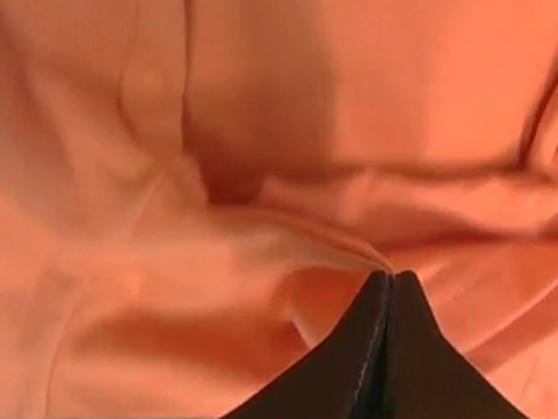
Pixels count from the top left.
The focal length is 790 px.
Any idea how far the spot at pixel (x=273, y=364) is from the spot at pixel (x=88, y=122) (millimetres)? A rough figure will do. Answer in JSON.
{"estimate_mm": 85}
Quick sanity check: the spot at pixel (x=533, y=271) more than 300 millimetres out from the camera? Answer in JSON.
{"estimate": false}
ok so the spot at pixel (x=28, y=62) and the spot at pixel (x=12, y=302), which one is further away from the camera in this shot
Answer in JSON.
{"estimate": "spot at pixel (x=12, y=302)"}
From the camera, how far is the spot at pixel (x=273, y=364) (millimetres)? A rough figure will do. Answer in JSON.
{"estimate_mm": 207}
Distance of the spot at pixel (x=167, y=28) from the lens (millimetres)? A rough figure will do. Answer in JSON.
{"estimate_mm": 147}
